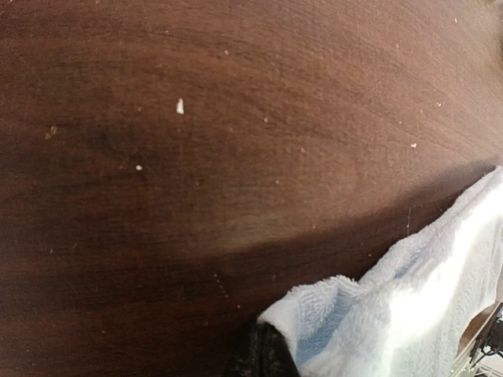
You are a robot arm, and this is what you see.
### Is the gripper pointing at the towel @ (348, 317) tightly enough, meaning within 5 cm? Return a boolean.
true

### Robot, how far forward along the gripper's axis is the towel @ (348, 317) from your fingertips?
0.6 cm

